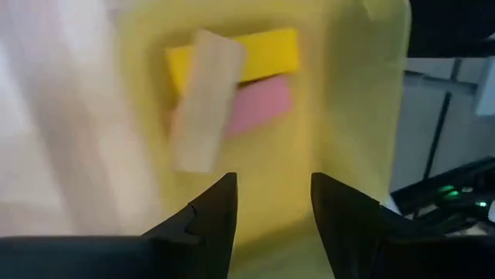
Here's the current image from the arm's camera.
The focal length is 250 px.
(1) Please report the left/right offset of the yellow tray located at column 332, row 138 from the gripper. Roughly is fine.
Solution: Right by 0.05 meters
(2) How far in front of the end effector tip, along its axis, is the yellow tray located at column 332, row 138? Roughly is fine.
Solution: 0.08 meters
